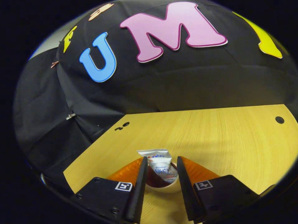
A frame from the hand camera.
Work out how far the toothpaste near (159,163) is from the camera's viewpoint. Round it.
about 14cm
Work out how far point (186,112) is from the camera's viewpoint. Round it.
about 48cm
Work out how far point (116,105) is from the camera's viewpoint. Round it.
about 70cm
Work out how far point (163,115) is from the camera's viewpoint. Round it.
about 54cm
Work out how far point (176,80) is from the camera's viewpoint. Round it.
about 40cm
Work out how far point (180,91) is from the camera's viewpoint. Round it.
about 43cm
